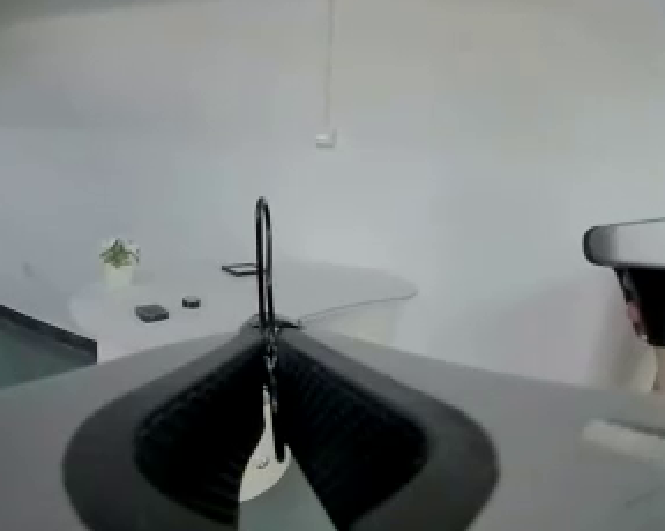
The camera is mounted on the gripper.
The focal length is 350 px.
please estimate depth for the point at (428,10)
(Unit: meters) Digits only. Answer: 1.40
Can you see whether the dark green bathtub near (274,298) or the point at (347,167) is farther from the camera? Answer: Can't see any dark green bathtub.
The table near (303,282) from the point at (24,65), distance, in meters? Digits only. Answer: 2.30
